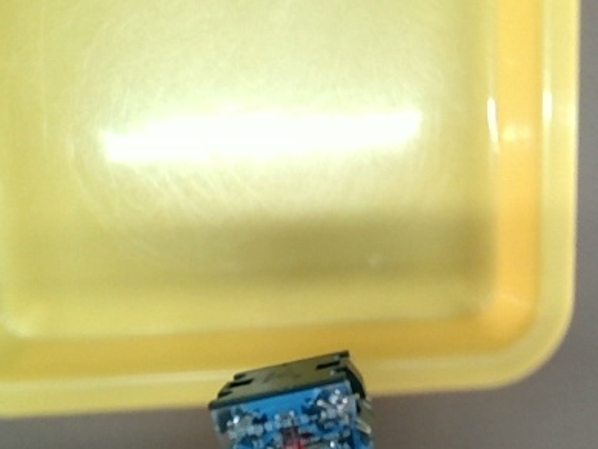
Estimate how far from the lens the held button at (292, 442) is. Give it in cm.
It's 13.2 centimeters away.
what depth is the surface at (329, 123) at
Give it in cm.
Approximately 25.7 centimeters.
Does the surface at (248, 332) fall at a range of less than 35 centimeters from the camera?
yes
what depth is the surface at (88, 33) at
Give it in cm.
Roughly 25.6 centimeters.
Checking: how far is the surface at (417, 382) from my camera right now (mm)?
241 millimeters.
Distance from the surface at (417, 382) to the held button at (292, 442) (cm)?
The distance is about 12.2 centimeters.
